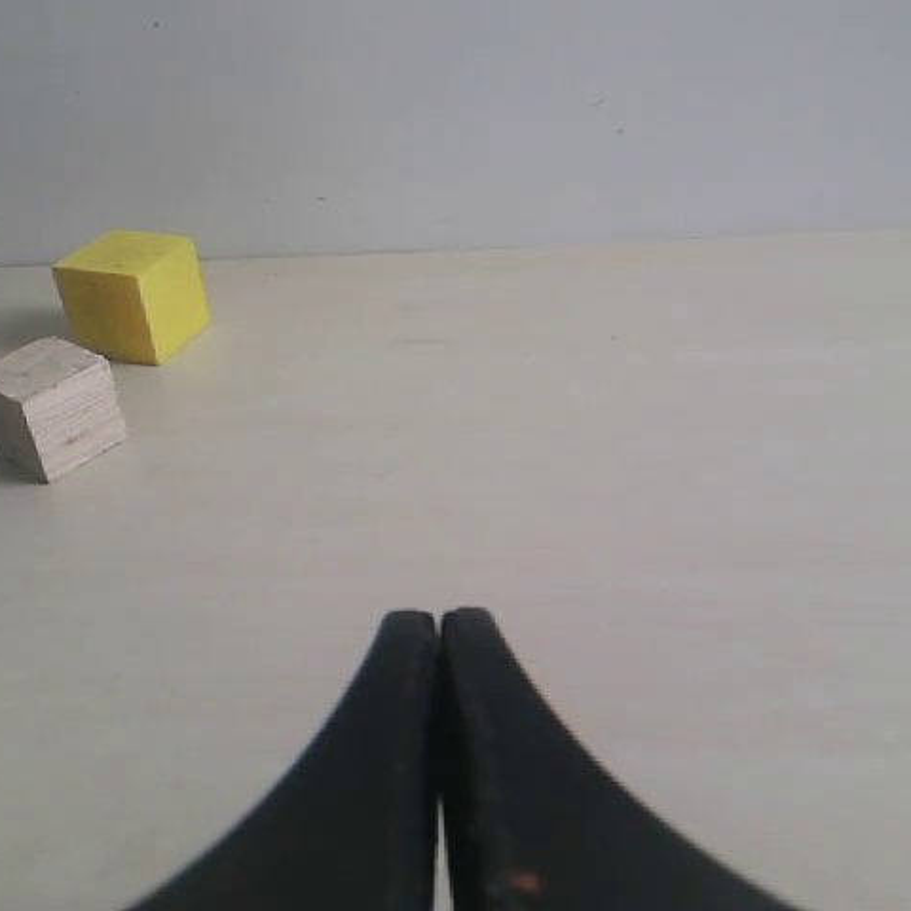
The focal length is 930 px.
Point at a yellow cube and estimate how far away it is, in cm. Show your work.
Position in the image: (131, 289)
Edge pixels: (66, 313), (201, 283)
Span in pixels = √((201 − 66)² + (313 − 283)²) = 138 px
True span ≈ 8.2 cm
Depth = focal length × true span / span in pixels = 930 × 8.2 / 138 = 55.3 cm
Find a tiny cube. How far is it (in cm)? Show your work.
Position in the image: (46, 397)
Edge pixels: (21, 348), (79, 463)
Span in pixels = √((79 − 21)² + (463 − 348)²) = 129 px
True span ≈ 6.7 cm
Depth = focal length × true span / span in pixels = 930 × 6.7 / 129 = 48.3 cm
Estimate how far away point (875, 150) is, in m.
0.633
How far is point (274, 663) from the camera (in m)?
0.364
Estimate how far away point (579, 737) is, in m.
0.327
